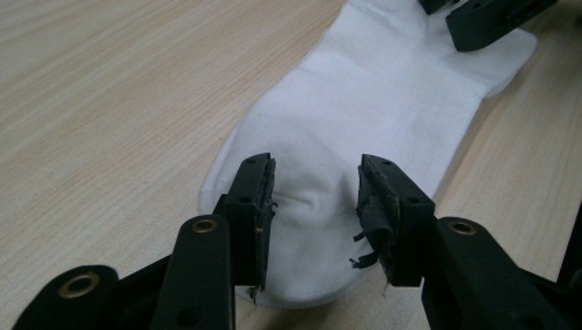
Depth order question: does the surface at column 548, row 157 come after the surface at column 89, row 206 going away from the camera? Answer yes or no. Yes
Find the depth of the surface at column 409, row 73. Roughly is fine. 14 cm
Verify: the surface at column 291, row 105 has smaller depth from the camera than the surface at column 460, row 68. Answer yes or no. Yes
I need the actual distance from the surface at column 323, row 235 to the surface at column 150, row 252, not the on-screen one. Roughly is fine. 6 cm
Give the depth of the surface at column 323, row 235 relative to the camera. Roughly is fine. 9 cm
